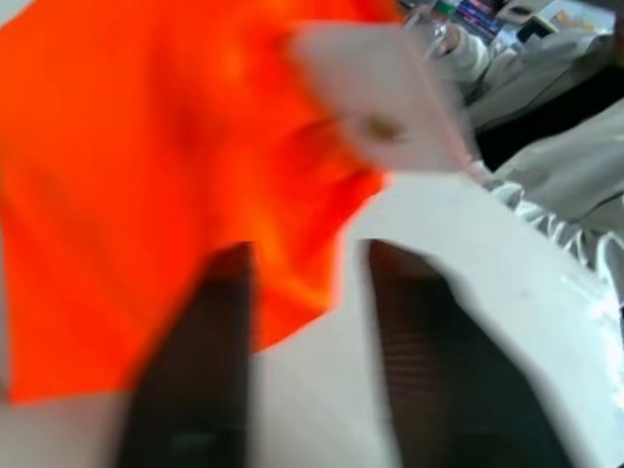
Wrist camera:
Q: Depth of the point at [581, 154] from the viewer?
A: 832 mm
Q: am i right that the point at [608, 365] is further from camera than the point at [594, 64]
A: No
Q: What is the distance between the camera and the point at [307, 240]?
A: 134 mm
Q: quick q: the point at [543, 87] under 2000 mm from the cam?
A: Yes
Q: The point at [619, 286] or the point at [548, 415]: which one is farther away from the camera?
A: The point at [619, 286]
